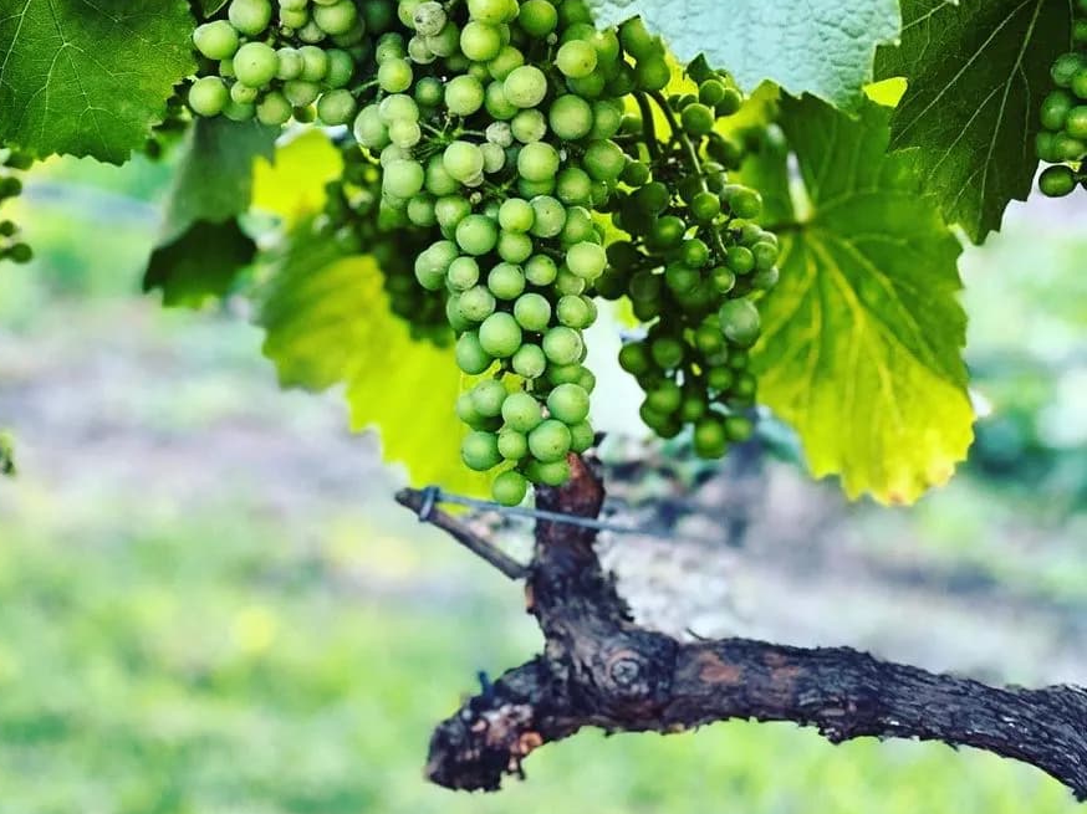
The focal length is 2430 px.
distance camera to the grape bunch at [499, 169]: 49.4 cm
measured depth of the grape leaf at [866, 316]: 69.5 cm
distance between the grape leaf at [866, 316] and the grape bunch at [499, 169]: 23.3 cm
